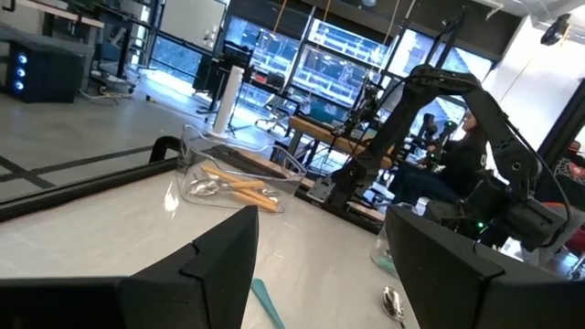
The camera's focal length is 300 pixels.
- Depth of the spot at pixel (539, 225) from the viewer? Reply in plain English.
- I'd say 47.7 cm.
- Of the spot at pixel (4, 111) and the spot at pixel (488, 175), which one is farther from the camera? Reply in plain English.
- Farther: the spot at pixel (4, 111)
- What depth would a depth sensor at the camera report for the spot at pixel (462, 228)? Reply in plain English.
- 53.8 cm.
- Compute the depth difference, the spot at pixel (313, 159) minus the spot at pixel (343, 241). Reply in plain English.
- The spot at pixel (313, 159) is farther by 224.8 cm.
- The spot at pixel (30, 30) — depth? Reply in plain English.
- I'd estimate 298.6 cm.
